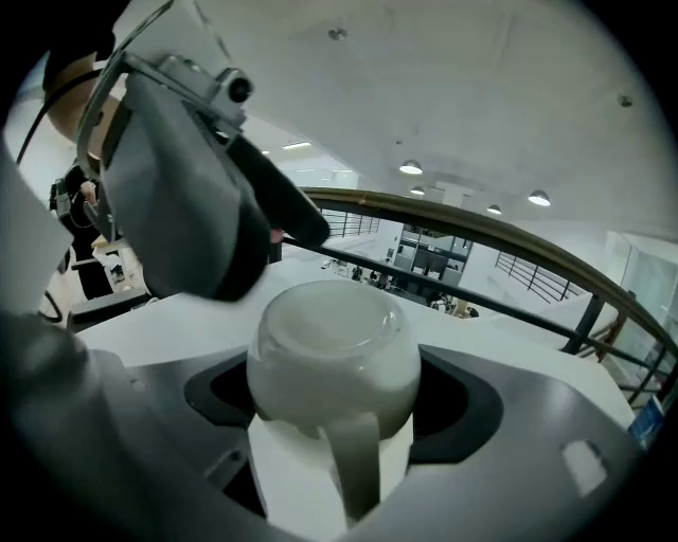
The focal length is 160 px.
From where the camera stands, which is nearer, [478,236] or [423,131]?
[478,236]

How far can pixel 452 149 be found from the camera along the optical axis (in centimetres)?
306.6

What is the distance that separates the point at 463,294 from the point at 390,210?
34.7 cm

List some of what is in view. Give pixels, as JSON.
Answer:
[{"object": "cup", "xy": [334, 355]}]

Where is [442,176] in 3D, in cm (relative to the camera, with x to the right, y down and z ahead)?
(357.7, -317.2, 453.0)

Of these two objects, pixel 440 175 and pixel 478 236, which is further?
pixel 440 175

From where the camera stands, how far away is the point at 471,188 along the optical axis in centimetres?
463.9

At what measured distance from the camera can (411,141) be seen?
3203 mm

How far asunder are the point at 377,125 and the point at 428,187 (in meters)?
3.570

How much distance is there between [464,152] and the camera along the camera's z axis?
3.004 m

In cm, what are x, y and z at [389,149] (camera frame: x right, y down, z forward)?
(140.2, -329.8, 376.4)

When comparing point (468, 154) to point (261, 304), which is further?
point (468, 154)

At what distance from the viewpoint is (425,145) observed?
3241 millimetres

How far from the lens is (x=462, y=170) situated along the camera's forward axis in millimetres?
3837

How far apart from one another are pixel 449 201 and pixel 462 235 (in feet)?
21.178

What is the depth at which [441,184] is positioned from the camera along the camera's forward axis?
492.6 cm

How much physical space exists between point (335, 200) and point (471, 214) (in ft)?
1.390

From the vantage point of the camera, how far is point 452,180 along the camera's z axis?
15.022ft
